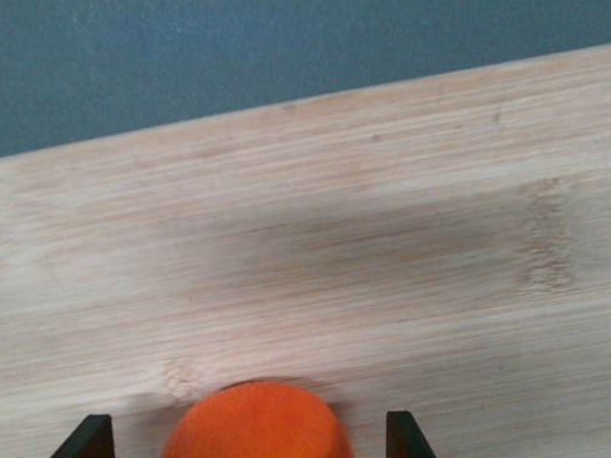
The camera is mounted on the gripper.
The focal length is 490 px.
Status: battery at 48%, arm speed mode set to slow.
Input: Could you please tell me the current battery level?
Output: The battery is at 48%.
Input: is the board seen at (x=380, y=256) closer than 0.1 meters to the camera
Output: no
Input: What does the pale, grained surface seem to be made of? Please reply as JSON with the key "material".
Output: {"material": "wood or bamboo"}
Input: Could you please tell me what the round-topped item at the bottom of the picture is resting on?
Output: A light wooden surface
Input: what depth is the spot at (x=298, y=328) at
Measure in metres.
Output: 0.158
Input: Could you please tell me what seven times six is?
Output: Forty-two
Input: From where this photo was taken, how far away is the spot at (x=460, y=340) (metres)?
Output: 0.161
Input: Estimate depth: the spot at (x=15, y=250). Measure in metres.
Output: 0.148
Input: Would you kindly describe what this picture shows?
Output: A bright orange, rounded object sits between two dark gripper tips on a pale wood-grained surface, with a dark blue-grey area beyond it.
